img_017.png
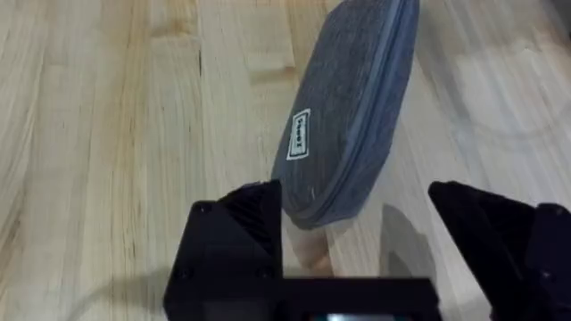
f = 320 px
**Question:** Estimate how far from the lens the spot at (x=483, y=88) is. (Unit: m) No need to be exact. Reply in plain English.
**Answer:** The camera is 0.33m from the spot at (x=483, y=88).

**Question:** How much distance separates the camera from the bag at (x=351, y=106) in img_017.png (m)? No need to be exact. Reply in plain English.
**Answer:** Around 0.19m.

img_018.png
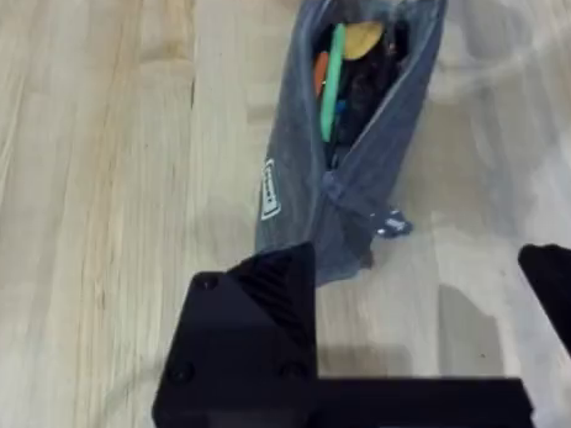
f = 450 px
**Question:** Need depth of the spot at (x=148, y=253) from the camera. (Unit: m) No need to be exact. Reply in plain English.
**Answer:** 0.33m.

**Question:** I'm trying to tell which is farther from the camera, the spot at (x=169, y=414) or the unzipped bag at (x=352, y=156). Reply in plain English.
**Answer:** The unzipped bag at (x=352, y=156).

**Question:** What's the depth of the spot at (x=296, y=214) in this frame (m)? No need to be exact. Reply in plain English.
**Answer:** Close to 0.27m.

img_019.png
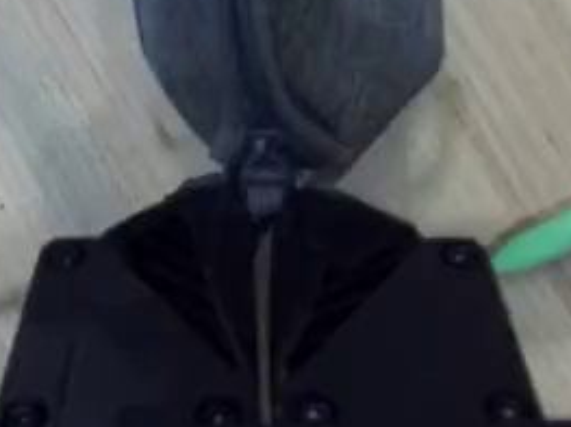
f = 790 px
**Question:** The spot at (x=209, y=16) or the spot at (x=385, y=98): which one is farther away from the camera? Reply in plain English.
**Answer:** The spot at (x=385, y=98) lies farther out.

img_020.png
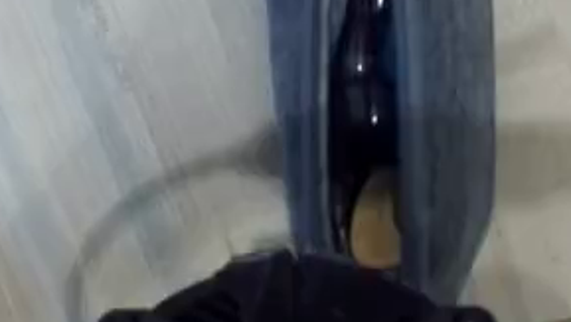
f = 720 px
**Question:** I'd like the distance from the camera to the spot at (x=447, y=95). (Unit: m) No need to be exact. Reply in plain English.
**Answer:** Around 0.24m.

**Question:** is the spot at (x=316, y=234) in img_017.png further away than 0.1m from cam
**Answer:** yep

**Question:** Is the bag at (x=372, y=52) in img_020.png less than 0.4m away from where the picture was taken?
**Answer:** yep

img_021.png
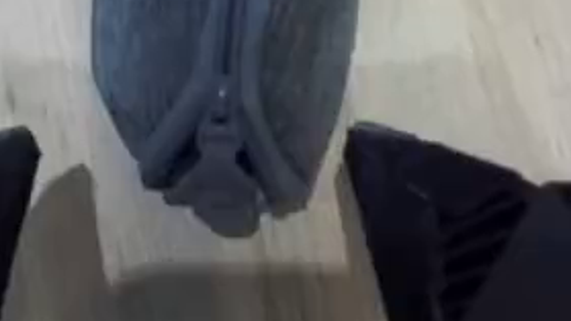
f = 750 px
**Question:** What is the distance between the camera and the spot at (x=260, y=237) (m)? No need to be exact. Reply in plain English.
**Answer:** 0.26m.

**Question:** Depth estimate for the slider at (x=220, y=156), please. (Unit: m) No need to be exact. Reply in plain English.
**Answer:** Maybe 0.20m.

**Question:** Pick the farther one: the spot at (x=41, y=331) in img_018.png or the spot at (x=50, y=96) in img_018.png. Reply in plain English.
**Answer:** The spot at (x=50, y=96) in img_018.png, I'd say.

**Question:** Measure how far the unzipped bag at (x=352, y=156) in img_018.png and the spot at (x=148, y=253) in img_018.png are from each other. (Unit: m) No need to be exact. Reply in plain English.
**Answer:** About 0.17m apart.

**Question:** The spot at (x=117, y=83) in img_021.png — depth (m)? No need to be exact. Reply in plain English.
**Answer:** About 0.22m.

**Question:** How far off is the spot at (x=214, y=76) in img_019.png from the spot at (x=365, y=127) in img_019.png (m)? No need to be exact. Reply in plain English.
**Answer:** Looks like 0.04m.

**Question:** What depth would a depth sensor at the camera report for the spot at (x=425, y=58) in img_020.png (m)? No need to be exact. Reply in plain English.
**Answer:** 0.22m.

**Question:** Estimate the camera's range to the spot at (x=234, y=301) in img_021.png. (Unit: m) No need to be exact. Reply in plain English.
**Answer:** Maybe 0.26m.

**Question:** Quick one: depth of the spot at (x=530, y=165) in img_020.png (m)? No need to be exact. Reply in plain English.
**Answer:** The spot at (x=530, y=165) in img_020.png sits about 0.32m away.

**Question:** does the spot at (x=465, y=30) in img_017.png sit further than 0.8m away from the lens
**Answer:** nope

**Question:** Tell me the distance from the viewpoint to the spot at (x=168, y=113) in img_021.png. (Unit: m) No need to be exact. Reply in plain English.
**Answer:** About 0.20m from the camera.

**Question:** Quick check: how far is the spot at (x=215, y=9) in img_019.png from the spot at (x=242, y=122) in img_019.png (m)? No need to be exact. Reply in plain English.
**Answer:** Straight line: 0.03m.

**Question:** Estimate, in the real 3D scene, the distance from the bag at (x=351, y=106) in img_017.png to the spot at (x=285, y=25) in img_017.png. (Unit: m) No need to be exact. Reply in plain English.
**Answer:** 0.18m or so.

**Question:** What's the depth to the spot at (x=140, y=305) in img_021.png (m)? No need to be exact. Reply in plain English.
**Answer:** Around 0.26m.

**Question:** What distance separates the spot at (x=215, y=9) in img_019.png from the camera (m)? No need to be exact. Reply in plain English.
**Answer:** About 0.18m from the camera.

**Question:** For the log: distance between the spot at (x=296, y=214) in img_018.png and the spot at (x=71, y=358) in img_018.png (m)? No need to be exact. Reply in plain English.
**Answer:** About 0.18m apart.

